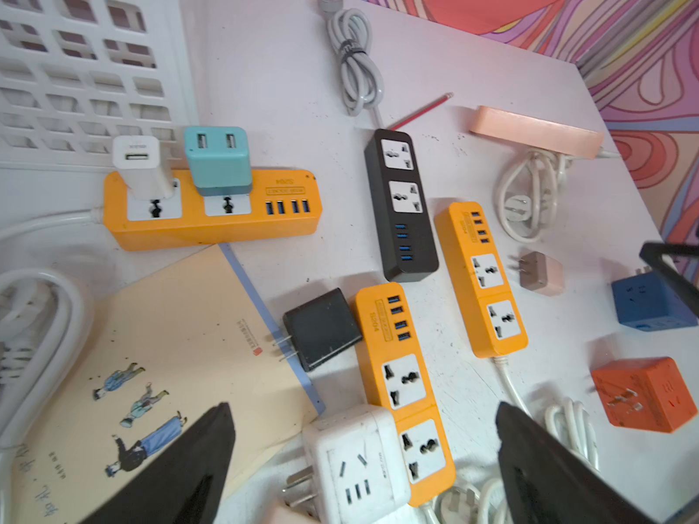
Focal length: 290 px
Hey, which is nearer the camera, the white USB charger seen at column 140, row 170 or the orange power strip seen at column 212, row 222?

the white USB charger

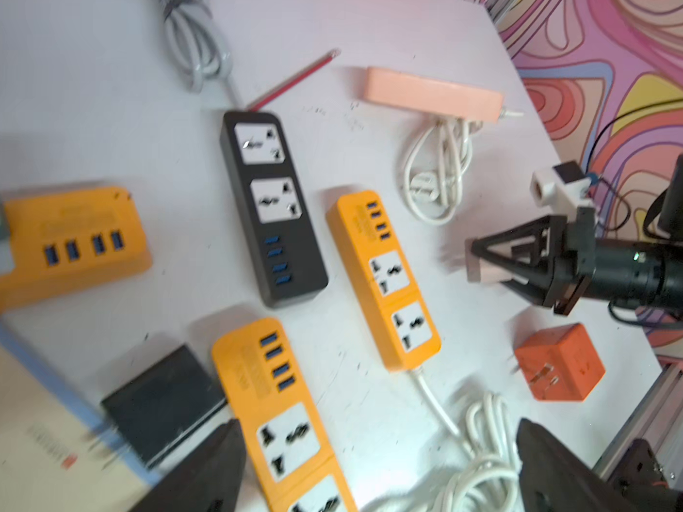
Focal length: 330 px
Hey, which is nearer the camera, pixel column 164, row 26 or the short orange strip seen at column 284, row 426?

the short orange strip seen at column 284, row 426

